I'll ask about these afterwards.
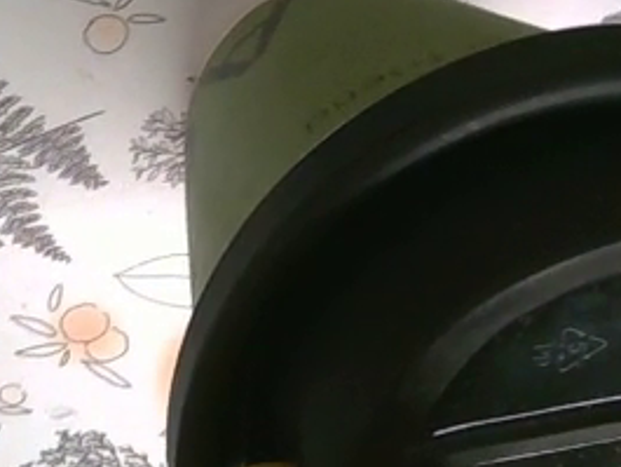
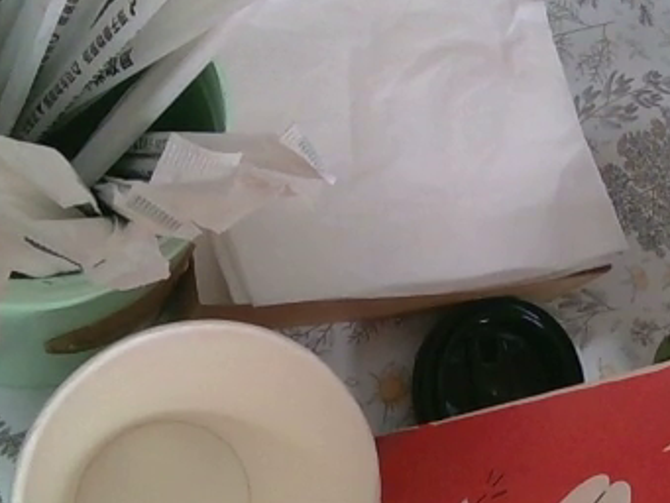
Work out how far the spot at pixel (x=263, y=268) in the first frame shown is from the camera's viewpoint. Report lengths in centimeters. About 9 centimeters
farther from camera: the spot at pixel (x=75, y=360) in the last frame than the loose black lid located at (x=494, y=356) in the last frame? Nope
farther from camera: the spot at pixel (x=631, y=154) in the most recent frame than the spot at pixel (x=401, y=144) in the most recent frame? Yep
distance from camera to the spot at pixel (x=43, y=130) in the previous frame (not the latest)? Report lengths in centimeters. About 19 centimeters
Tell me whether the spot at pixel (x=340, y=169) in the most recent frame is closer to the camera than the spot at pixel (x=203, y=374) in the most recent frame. Nope
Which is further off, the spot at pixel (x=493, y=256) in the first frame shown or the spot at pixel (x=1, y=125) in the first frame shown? The spot at pixel (x=1, y=125) in the first frame shown
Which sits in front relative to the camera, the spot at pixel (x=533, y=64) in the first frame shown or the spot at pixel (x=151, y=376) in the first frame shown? The spot at pixel (x=533, y=64) in the first frame shown
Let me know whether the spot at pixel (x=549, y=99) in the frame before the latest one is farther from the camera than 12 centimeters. Nope
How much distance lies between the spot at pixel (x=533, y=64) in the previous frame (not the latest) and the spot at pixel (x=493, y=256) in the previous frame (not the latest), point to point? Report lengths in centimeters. About 2 centimeters
